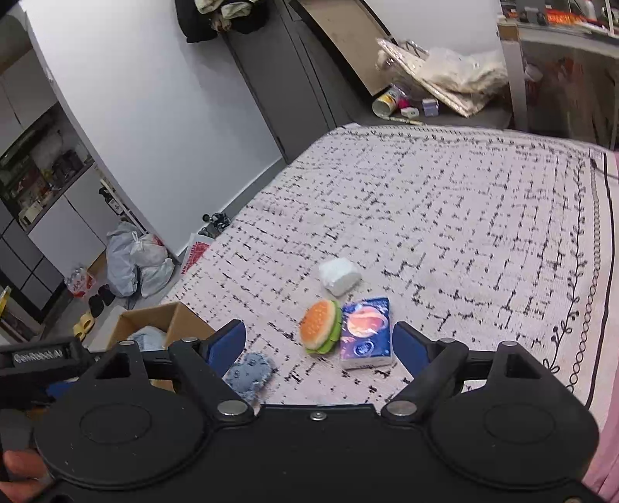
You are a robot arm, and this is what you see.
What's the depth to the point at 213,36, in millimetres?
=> 1143 mm
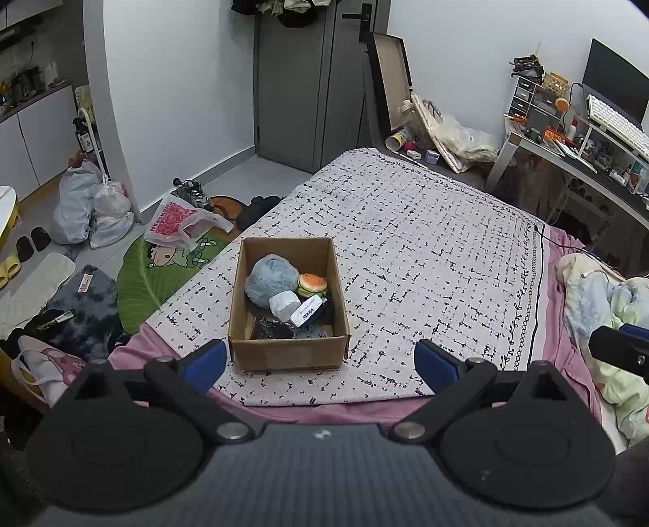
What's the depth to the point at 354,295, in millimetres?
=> 552 mm
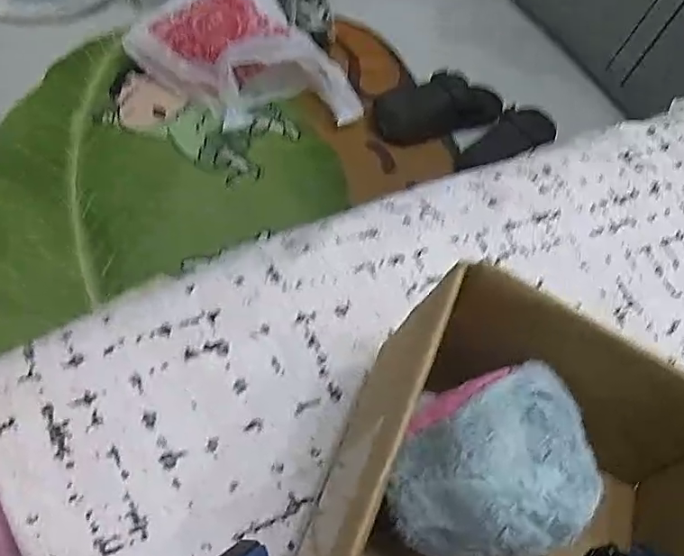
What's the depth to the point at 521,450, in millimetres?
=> 233 mm
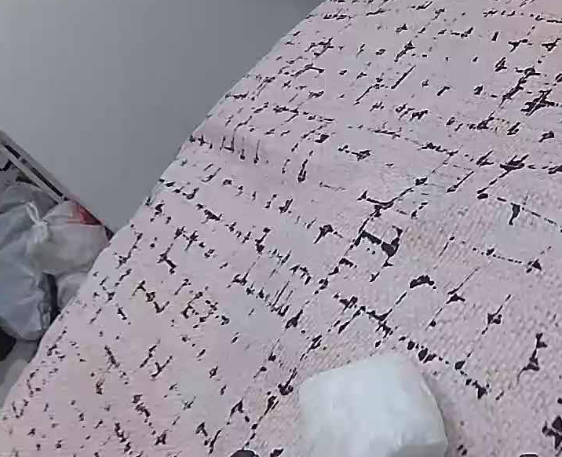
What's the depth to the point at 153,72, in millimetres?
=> 1363 mm
